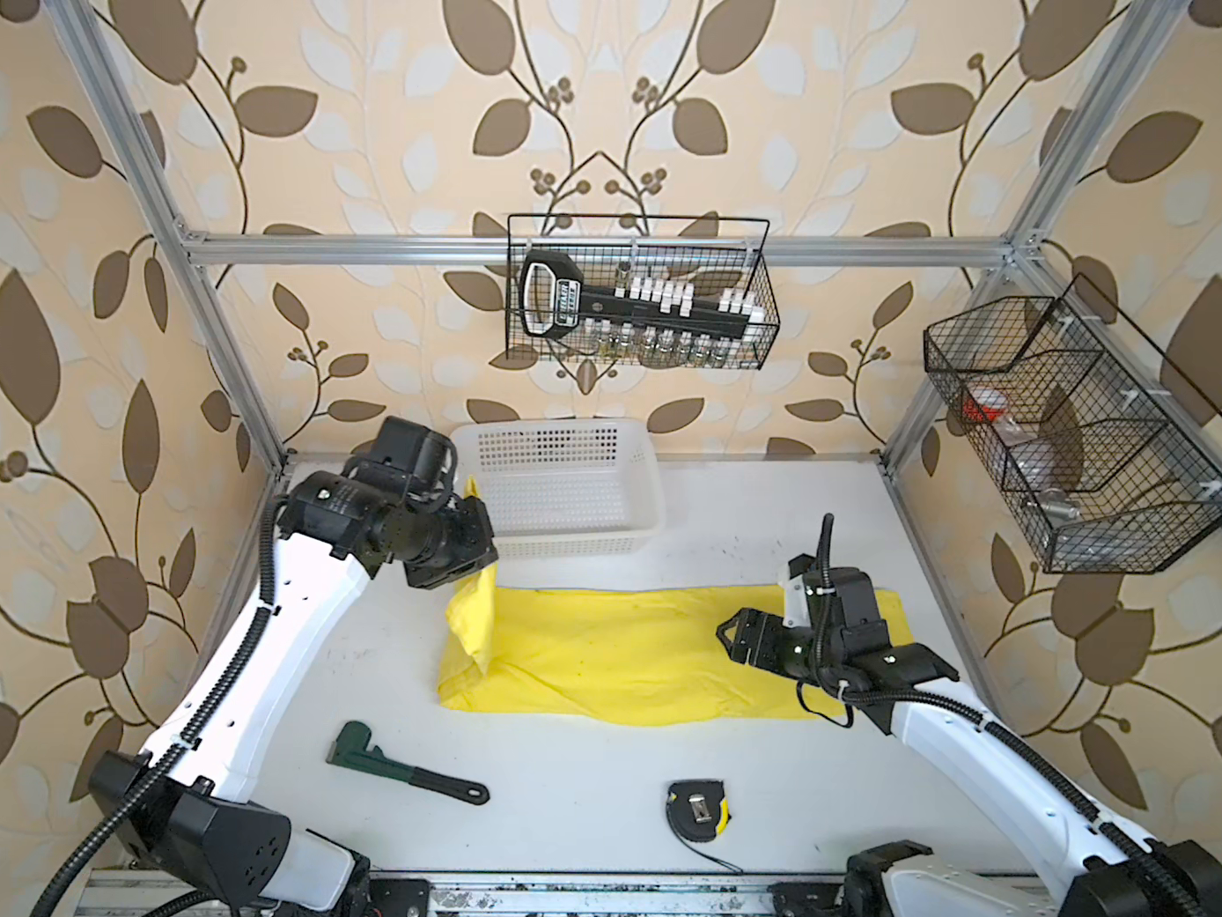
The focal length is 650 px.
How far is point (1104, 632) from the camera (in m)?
0.82
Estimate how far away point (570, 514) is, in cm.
115.0
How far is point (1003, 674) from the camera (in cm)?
100.4
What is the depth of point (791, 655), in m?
0.73
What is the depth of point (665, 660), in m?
0.94
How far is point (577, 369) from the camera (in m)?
1.12
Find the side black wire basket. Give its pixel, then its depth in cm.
(1066, 407), 81.7 cm
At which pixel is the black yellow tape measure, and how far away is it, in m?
(699, 811), 0.804 m
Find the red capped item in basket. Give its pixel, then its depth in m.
(982, 403), 0.824 m
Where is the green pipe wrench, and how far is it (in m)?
(354, 747), 0.867 m
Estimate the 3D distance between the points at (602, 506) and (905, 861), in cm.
67.6
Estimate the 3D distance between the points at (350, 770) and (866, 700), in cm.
63.7
